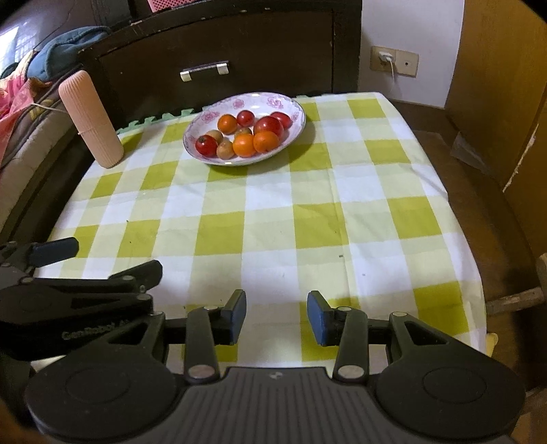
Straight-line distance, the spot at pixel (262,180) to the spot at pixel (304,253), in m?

0.117 meters

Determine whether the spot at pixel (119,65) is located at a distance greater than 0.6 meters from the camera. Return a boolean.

false

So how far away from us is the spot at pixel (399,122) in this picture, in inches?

13.8 inches

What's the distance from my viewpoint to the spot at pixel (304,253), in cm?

25.9 centimeters

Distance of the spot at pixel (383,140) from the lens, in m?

0.334 meters

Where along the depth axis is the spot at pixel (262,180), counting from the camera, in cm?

32.0 centimeters

